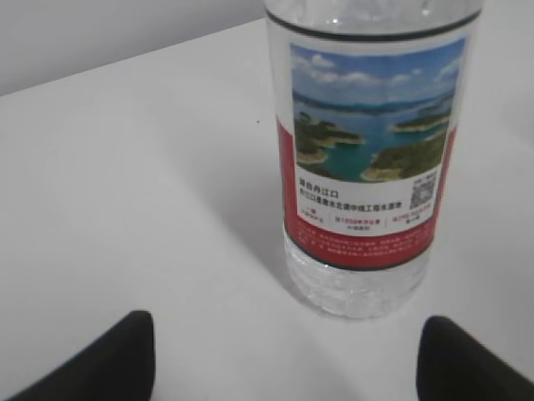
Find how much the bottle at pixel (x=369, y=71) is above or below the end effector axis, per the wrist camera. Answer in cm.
Up by 6.3 centimeters.
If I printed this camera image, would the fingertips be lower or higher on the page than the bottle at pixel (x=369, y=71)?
Lower.
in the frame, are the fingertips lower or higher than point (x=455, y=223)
Lower.
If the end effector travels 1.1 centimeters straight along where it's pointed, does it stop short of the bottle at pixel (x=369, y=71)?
Yes.
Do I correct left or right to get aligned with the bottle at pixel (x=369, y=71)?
Right.
